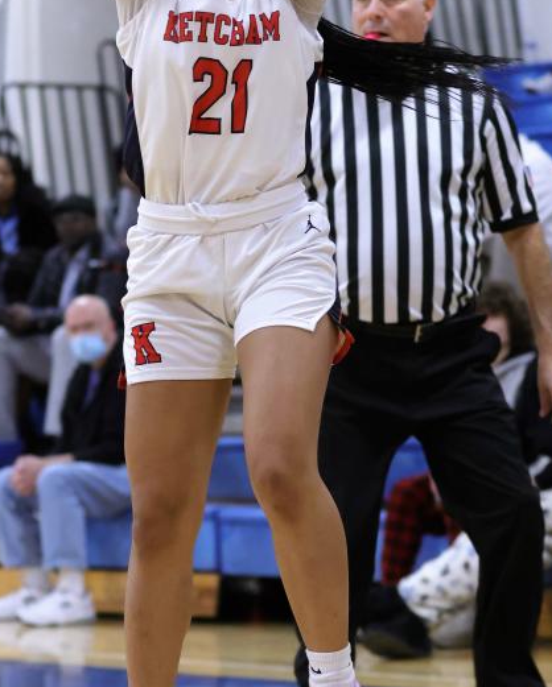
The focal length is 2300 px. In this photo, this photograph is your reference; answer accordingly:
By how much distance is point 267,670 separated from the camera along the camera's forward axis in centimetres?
738

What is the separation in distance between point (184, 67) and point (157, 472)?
2.25ft

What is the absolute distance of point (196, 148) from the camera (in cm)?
386

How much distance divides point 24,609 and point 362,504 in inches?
168

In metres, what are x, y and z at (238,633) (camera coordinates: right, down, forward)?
(-0.14, 1.06, 8.54)

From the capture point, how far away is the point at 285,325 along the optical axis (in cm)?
383

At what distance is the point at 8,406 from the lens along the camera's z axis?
10515 mm

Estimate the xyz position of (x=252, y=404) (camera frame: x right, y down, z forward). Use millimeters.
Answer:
(-39, 100, 3834)

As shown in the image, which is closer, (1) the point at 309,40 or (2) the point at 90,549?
(1) the point at 309,40

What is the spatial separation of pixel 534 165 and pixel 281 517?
4177 millimetres

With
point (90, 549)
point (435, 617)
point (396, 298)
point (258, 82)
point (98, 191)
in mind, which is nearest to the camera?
point (258, 82)

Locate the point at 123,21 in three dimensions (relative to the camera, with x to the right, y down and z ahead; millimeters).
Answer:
(-268, -566, 4006)

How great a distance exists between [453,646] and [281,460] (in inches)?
164

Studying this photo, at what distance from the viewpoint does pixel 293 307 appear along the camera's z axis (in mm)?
3853

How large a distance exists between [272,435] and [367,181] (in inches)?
63.2

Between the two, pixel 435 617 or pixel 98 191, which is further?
pixel 98 191

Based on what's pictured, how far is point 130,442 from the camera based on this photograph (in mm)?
3907

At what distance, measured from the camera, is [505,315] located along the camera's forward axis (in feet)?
26.5

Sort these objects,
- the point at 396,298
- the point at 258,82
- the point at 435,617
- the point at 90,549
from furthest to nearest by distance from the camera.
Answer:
the point at 90,549 → the point at 435,617 → the point at 396,298 → the point at 258,82

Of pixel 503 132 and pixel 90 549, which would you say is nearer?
pixel 503 132

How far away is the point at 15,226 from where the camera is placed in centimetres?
1194

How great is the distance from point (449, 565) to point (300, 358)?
3.82 metres

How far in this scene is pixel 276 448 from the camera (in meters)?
3.82
